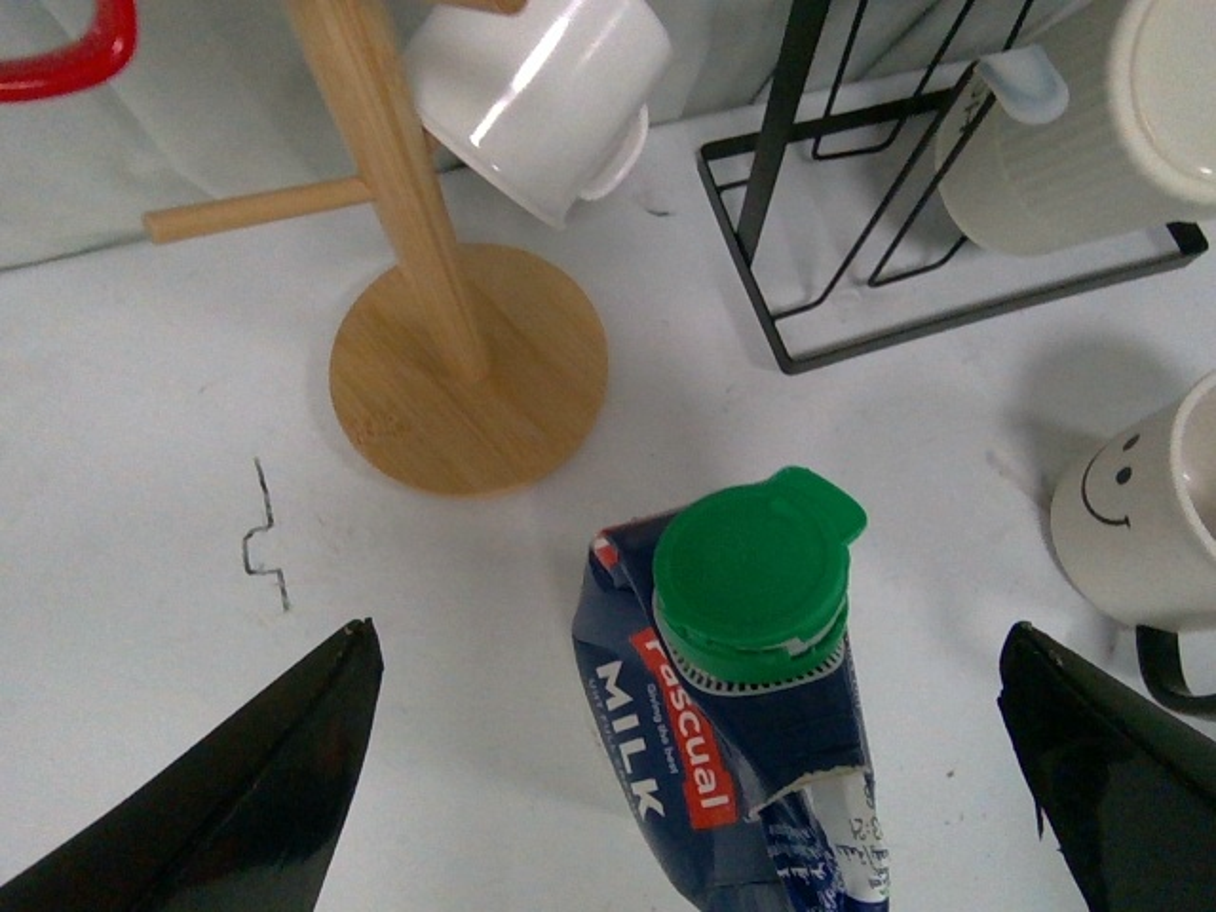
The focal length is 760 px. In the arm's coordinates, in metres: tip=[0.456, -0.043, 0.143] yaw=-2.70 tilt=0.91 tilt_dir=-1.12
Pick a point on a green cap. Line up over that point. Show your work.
Green cap: pixel (751, 572)
Going straight down, the gripper lands at: (663, 651)
Offset right in the image: about 0.014 m
Offset up in the image: about 0.012 m
Image right, in the arm's axes = (cos(yaw), sin(yaw)) = (cos(-2.70), sin(-2.70)) = (-0.904, -0.427)
Image up, in the arm's axes = (-sin(yaw), cos(yaw)) = (0.427, -0.904)
Move = offset right * image right + offset up * image up = 0.014 * (-0.904, -0.427) + 0.012 * (0.427, -0.904) = (-0.008, -0.017) m
New position = tip + move = (0.456, -0.043) + (-0.008, -0.017) = (0.448, -0.060) m
Distance to move = sqrt((-0.008)^2 + (-0.017)^2) = 0.019 m
Already lined up (within 0.02 m)? 0.019 < 0.02, so yes
